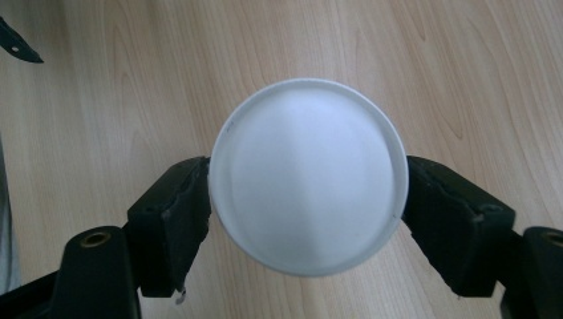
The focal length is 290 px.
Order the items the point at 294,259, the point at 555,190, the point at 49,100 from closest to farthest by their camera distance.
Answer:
the point at 294,259 → the point at 555,190 → the point at 49,100

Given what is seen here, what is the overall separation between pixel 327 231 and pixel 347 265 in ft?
0.037

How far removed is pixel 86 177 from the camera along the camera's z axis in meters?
0.264

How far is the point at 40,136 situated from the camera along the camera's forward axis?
27.0cm

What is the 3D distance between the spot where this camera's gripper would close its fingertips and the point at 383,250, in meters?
0.175

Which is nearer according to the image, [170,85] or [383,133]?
[383,133]

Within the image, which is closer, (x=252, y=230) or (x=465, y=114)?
(x=252, y=230)

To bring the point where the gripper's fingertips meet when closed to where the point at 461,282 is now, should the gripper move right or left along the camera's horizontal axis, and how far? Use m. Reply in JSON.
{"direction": "right", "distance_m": 0.035}

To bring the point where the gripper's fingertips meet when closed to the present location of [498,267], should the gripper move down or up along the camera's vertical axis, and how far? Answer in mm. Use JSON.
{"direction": "down", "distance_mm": 19}

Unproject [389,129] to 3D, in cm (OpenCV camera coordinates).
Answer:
(3.2, -0.9, 8.6)

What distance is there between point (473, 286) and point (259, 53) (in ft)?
0.826

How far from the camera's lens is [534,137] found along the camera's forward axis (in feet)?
0.848

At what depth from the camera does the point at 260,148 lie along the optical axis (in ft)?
0.286

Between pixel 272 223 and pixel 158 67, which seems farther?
pixel 158 67

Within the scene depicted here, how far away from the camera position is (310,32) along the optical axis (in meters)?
0.275

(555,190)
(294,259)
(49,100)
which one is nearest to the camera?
(294,259)

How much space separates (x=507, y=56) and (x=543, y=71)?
1.34 inches

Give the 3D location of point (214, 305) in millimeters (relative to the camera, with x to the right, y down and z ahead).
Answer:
(-58, 126, 248)

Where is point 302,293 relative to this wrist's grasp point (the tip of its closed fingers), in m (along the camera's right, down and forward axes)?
(0.009, 0.108, 0.135)

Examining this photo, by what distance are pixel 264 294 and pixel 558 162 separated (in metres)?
0.284

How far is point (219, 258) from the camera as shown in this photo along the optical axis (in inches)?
9.94

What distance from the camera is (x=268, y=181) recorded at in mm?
87

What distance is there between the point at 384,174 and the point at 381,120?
1.6cm

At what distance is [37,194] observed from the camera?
10.38 inches

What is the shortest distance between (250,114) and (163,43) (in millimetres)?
238

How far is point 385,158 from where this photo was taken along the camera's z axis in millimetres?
87

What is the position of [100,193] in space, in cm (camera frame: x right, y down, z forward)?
(-16.5, 3.1, 26.2)
